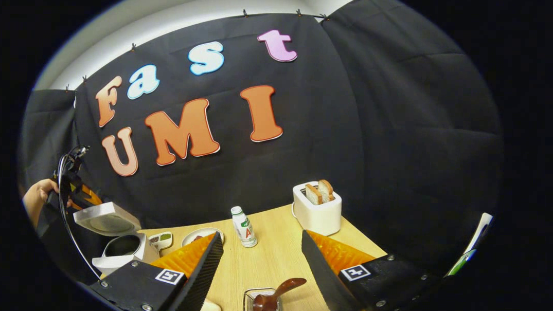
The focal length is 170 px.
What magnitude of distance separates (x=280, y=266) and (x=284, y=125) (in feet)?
2.291

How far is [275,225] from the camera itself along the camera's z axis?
647mm

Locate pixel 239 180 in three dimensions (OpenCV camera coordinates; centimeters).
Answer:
(-18.9, 14.7, 82.0)

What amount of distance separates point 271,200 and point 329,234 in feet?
1.474

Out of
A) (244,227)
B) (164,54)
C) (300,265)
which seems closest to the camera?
(300,265)

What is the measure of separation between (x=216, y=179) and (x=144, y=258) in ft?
1.846

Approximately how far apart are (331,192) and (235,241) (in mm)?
435

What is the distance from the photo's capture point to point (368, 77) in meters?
0.681

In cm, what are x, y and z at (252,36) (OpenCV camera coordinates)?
(-10.7, -76.5, 69.0)

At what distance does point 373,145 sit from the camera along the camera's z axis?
800 millimetres

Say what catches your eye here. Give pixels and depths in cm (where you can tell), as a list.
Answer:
- wooden spoon [277, 294]
- rice cooker [122, 253]
- toaster [317, 210]: 46.7 cm
- worktop [262, 260]: 44.0 cm

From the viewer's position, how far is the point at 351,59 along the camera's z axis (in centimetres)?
73.7

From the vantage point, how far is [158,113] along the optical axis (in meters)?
0.654

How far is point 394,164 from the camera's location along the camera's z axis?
678 millimetres

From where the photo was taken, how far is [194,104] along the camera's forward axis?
696mm

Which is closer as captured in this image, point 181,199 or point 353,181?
point 181,199

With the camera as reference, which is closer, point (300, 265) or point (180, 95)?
point (300, 265)

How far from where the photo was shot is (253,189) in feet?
2.779
